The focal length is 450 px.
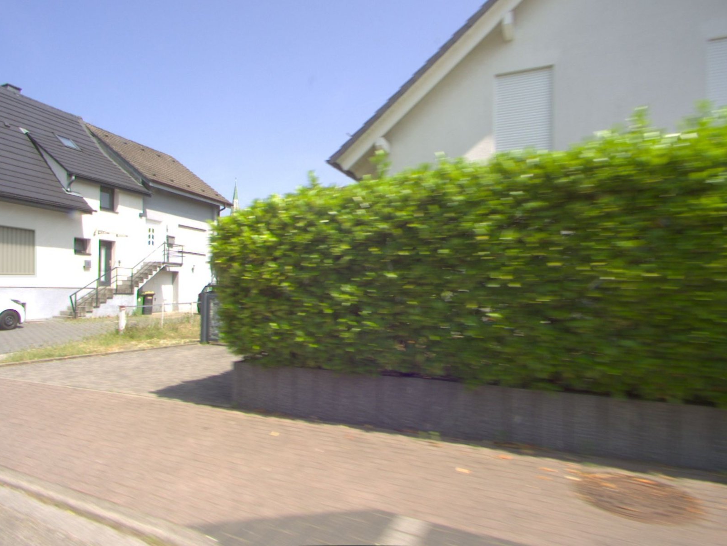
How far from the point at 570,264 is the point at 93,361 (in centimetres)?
856

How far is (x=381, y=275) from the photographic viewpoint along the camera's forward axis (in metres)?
4.43

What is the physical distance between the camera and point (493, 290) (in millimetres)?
4032

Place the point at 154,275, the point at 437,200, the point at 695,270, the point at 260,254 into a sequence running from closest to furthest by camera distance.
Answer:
the point at 695,270 → the point at 437,200 → the point at 260,254 → the point at 154,275

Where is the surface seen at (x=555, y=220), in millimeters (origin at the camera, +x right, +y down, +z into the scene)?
(1751, -460, 4146)

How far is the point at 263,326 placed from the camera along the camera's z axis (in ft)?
16.5

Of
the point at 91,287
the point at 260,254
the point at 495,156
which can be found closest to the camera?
the point at 495,156

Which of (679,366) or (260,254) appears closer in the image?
(679,366)

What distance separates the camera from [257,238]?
5032 mm

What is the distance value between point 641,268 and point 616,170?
808 mm

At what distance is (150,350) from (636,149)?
9.97 metres

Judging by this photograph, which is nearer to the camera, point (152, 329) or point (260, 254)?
point (260, 254)

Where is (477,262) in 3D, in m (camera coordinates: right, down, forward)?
(1.02, -0.09, 4.02)

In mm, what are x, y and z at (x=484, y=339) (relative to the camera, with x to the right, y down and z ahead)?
(1101, 584, 4088)

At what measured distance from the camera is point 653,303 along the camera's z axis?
3.52 m

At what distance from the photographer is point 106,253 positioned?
19.7 metres

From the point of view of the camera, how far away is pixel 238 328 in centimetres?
525

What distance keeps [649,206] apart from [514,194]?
988 millimetres

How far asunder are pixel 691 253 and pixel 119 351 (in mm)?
10355

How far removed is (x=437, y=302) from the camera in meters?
4.23

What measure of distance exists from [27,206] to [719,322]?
66.3ft

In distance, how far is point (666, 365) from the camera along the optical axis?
355 cm

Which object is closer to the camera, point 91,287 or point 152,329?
point 152,329
